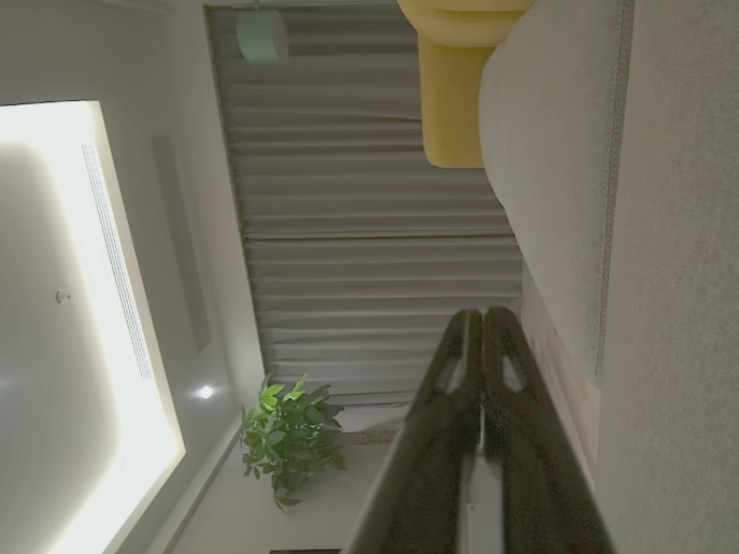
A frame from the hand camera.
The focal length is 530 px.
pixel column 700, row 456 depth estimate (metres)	0.22
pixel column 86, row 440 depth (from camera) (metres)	3.24
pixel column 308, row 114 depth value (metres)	3.71
